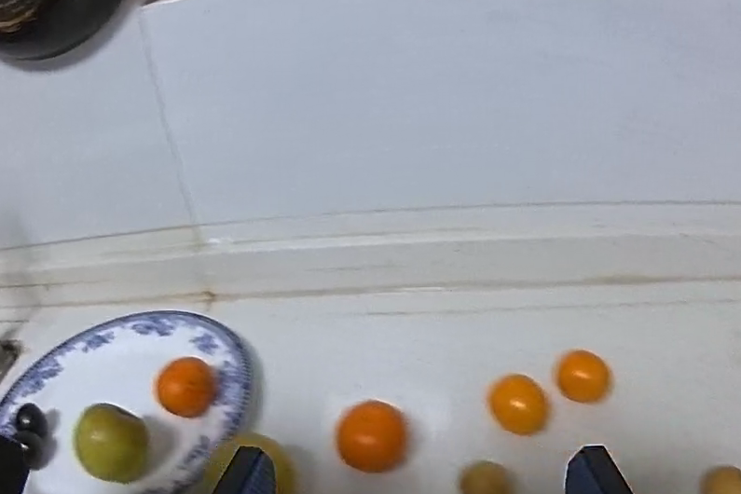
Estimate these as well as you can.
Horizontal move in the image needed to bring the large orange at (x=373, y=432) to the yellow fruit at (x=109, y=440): left.
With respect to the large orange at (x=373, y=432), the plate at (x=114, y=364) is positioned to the left in the frame.
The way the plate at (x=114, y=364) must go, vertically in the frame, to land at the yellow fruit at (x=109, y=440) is down.
